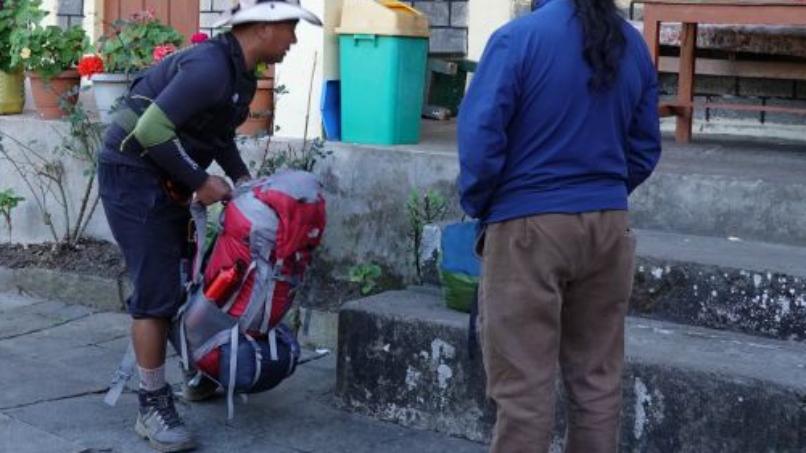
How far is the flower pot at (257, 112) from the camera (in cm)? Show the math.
Endpoints: (266, 77), (254, 137)
Real size ~ 33.0 cm
Apparent size = sqrt((266 - 254)**2 + (137 - 77)**2) = 61 px
Focal length ~ 1330 px
Depth = focal length * real size / apparent size = 1330 * 33.0 / 61 = 719.5 cm
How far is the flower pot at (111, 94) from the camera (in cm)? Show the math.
Endpoints: (106, 72), (106, 122)
Real size ~ 27.8 cm
Apparent size = 122 - 72 = 50 px
Depth = focal length * real size / apparent size = 1330 * 27.8 / 50 = 739.5 cm
